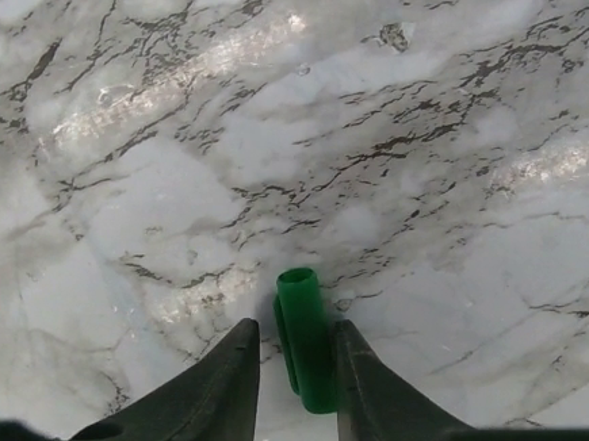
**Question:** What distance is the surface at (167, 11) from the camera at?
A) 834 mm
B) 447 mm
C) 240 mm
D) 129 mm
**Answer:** D) 129 mm

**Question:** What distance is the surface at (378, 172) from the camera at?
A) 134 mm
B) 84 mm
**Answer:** A) 134 mm

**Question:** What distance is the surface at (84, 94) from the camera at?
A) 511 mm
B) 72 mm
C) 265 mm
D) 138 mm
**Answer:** D) 138 mm

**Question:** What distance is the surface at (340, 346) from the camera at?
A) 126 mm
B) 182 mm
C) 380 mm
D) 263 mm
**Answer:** A) 126 mm

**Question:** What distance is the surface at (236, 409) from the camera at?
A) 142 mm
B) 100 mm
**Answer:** B) 100 mm

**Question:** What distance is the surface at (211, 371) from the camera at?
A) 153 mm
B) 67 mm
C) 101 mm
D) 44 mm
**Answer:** C) 101 mm

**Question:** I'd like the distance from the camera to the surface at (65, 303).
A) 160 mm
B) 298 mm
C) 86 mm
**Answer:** A) 160 mm

